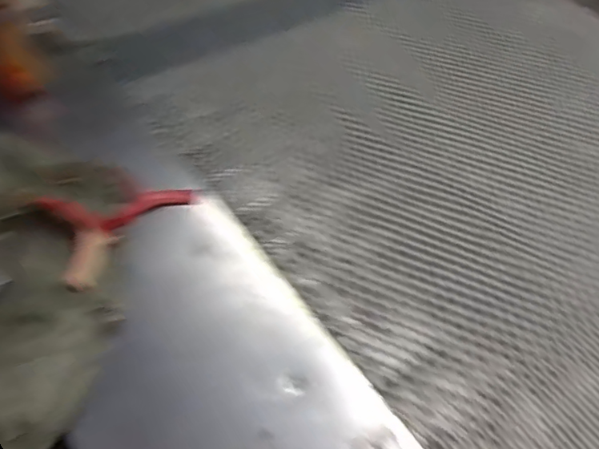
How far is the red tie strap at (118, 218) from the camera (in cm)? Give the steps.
Endpoints: (34, 206), (196, 195)
Real size ≈ 18.2 cm
Apparent size = √((196 - 34)² + (206 - 195)²) = 162 px
Focal length ≈ 570 px
Distance = focal length · real size / apparent size = 570 · 18.2 / 162 = 64.0 cm
